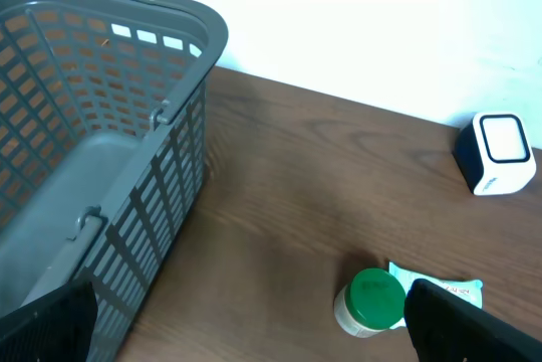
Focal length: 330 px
What advance is still needed to bring the fingertips level with the green-lidded jar at x=369, y=301? Use centimeters.
20
Where does the green-lidded jar at x=369, y=301 sit laterally compared with the fingertips? Use centimeters.
right by 14
